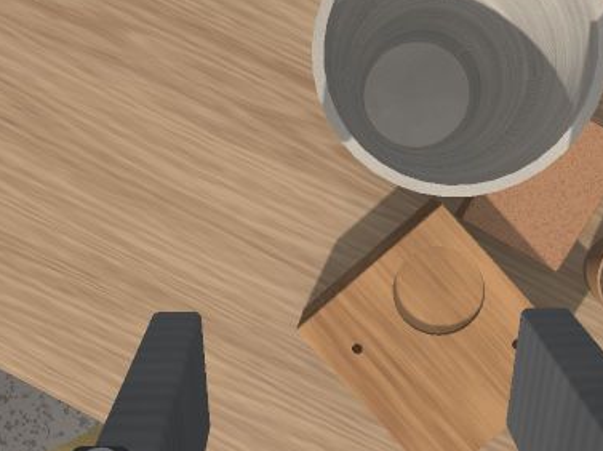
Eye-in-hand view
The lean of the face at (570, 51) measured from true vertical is 6°.
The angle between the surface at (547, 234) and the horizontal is 0°.
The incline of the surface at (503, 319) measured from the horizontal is 0°.
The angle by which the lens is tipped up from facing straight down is 9°.
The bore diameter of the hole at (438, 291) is 0.04 m.
